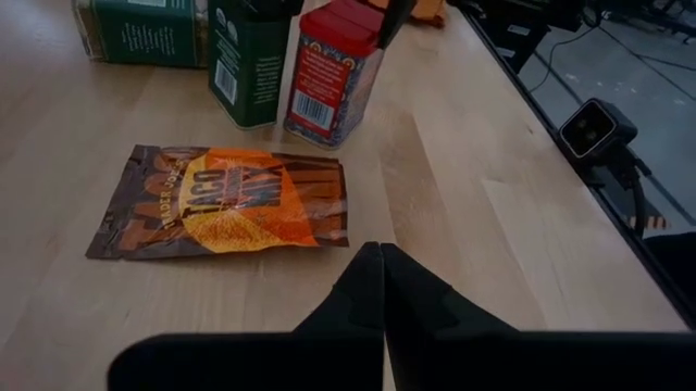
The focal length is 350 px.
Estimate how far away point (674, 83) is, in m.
3.26
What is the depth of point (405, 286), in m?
0.08
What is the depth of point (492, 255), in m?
0.23
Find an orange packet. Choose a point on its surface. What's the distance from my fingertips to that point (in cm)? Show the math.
Where the fingertips would meet: pixel (383, 260), depth ~ 11.0 cm
Orange packet: pixel (235, 203), depth ~ 18.8 cm
Forward = object depth - fingertip depth = 18.8 - 11.0 = 7.8 cm
Right of the fingertips ~ -7.2 cm
Down from the fingertips ~ -1.6 cm
Total distance = sqrt(forward**2 + right**2 + down**2) = sqrt(7.8**2 + (-7.2)**2 + (-1.6)**2) = 10.7 cm
